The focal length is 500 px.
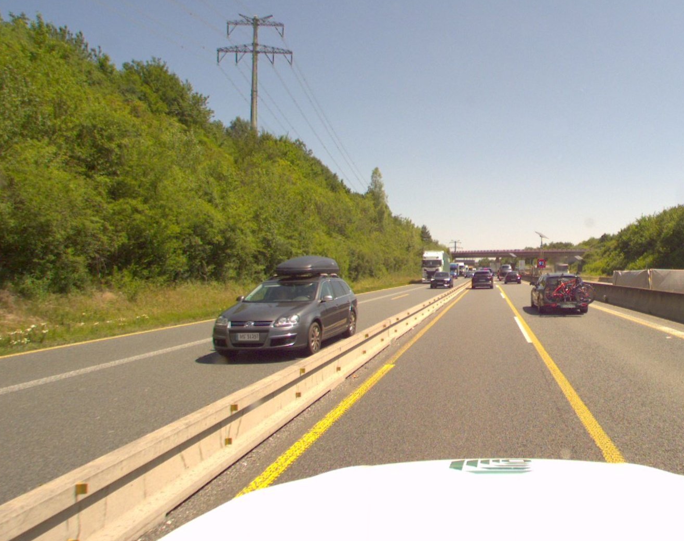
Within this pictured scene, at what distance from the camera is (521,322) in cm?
1365

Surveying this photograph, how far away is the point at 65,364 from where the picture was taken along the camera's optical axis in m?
10.3

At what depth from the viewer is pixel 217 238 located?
85.1ft

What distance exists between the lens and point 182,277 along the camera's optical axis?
24189 mm

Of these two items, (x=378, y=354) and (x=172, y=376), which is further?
(x=378, y=354)

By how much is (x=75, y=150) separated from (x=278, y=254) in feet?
41.2

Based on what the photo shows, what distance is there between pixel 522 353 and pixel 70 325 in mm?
12927

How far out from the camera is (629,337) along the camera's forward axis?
9829mm

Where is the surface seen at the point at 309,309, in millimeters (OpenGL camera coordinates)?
(-492, -761, -10464)

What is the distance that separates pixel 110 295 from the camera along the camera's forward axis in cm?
1978

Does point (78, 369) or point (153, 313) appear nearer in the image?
point (78, 369)

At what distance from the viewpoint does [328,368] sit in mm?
6934

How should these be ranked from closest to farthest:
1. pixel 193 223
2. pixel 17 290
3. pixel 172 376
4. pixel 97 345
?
pixel 172 376 < pixel 97 345 < pixel 17 290 < pixel 193 223

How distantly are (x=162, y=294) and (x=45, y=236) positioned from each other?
4.61m

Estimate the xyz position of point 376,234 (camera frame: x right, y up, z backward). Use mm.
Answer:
(5659, 5082, -74230)

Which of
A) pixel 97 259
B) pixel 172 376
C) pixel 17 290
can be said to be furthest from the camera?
pixel 97 259

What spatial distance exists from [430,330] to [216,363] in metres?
5.34

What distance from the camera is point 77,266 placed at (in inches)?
733

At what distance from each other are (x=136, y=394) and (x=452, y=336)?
640 cm

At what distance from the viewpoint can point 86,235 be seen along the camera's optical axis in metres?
18.2

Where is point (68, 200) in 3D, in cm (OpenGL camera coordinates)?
(-729, 196, -1708)

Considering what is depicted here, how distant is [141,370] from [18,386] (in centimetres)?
145

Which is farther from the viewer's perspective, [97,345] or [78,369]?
[97,345]
